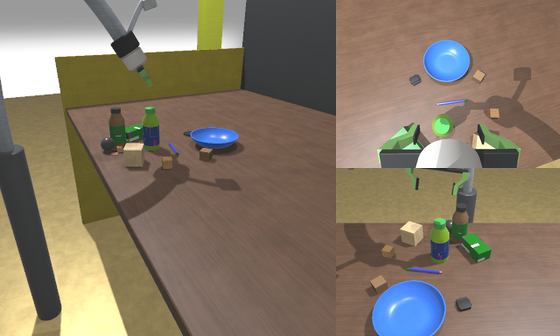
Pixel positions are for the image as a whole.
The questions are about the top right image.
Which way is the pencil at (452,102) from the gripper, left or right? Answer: right
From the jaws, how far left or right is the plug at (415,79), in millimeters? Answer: left by 108 millimeters
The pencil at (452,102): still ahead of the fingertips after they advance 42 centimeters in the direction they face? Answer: no
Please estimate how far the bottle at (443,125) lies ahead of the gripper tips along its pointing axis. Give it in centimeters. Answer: 6.4 centimeters
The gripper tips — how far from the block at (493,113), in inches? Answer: 8.6 inches
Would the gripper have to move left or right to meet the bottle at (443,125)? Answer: left
